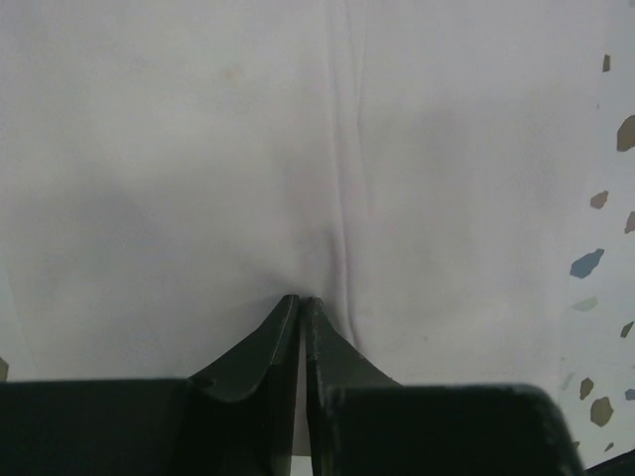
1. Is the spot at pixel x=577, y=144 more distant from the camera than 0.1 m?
Yes
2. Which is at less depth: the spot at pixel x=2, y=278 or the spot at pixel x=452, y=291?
The spot at pixel x=2, y=278
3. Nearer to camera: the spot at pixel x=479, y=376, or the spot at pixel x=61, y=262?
The spot at pixel x=61, y=262
